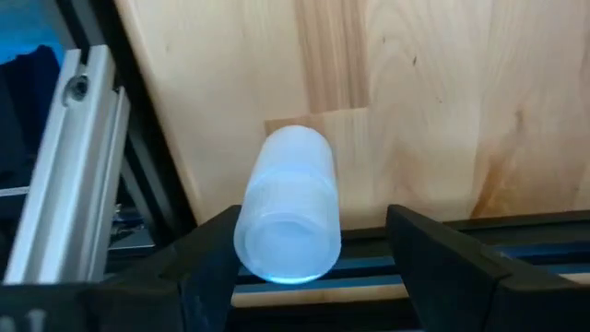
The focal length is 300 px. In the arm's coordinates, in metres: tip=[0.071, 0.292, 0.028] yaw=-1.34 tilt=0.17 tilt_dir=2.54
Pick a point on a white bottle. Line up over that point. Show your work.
White bottle: at (288, 207)
Going straight down, the gripper lands at: (325, 215)
Error right in the image: about -0.010 m
Error up in the image: about 0.017 m
Image right, in the arm's axes = (cos(yaw), sin(yaw)) = (cos(-1.34), sin(-1.34)) = (0.229, -0.973)
Image up, in the arm's axes = (-sin(yaw), cos(yaw)) = (0.973, 0.229)
Move = error right * image right + error up * image up = -0.010 * (0.229, -0.973) + 0.017 * (0.973, 0.229) = (0.014, 0.014) m
New position = tip + move = (0.071, 0.292) + (0.014, 0.014) = (0.085, 0.306) m
Length of the move = sqrt(0.014^2 + 0.014^2) = 0.01980 m
Lined up to begin with (within 0.02 m)? 0.01980 < 0.02, so yes
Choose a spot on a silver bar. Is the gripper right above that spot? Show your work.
Silver bar: at (64, 157)
Going straight down, the gripper lands at: (325, 215)
Error right in the image: about -0.093 m
Error up in the image: about 0.020 m
Image right, in the arm's axes = (cos(yaw), sin(yaw)) = (cos(-1.34), sin(-1.34)) = (0.229, -0.973)
Image up, in the arm's axes = (-sin(yaw), cos(yaw)) = (0.973, 0.229)
Move = error right * image right + error up * image up = -0.093 * (0.229, -0.973) + 0.020 * (0.973, 0.229) = (-0.002, 0.095) m
New position = tip + move = (0.071, 0.292) + (-0.002, 0.095) = (0.069, 0.387) m
Length of the move = sqrt((-0.002)^2 + 0.095^2) = 0.095 m
Lined up (within 0.02 m)? 0.095 >= 0.02, so no
